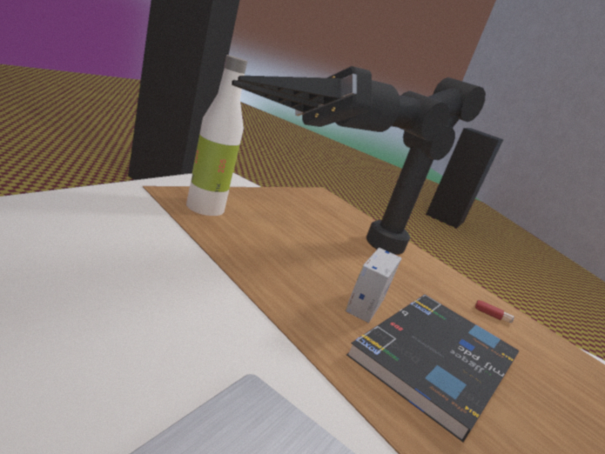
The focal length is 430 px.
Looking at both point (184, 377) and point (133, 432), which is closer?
point (133, 432)

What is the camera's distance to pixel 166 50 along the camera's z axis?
2208mm

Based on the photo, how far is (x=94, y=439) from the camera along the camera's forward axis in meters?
0.293

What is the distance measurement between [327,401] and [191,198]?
1.290 ft

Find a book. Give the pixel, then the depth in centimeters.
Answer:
(436,362), 45.8 centimeters

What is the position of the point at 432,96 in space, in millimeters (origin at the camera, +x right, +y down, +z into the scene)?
(188, -190, 629)

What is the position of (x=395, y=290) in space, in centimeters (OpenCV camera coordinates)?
(13.4, 9.2, 62.0)

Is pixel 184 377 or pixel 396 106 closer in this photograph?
pixel 184 377

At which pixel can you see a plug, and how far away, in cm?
(494, 311), 62.7 cm

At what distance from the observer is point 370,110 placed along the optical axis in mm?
533

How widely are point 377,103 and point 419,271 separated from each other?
0.987 ft

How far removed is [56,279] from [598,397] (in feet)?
2.064

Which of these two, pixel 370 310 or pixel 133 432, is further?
pixel 370 310

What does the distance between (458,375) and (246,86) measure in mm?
383

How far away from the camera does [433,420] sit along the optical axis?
0.400 meters

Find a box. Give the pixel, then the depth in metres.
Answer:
(373, 284), 0.506 metres

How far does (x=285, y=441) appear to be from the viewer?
0.322 m

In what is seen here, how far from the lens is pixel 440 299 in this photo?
63.5 centimetres

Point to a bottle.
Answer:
[218,145]

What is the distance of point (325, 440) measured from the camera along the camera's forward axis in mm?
333

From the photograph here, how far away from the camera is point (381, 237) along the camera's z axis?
0.728 meters
